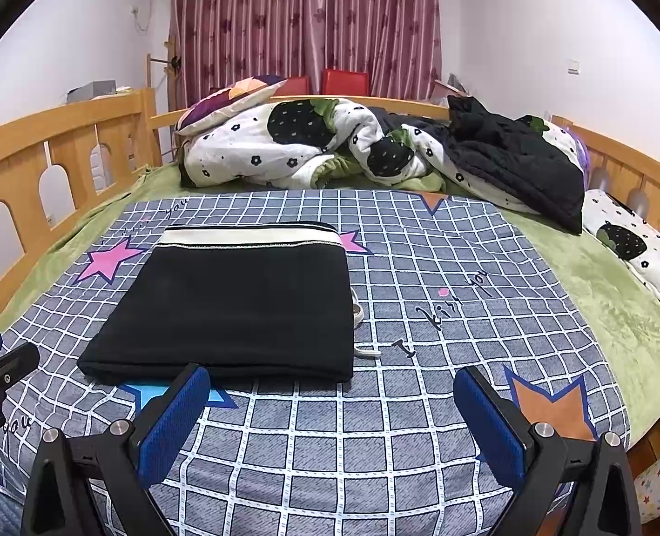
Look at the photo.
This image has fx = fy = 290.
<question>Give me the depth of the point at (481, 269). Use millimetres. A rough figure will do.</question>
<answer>457 millimetres.</answer>
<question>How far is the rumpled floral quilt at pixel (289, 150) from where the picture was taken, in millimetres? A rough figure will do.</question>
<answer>677 millimetres.</answer>
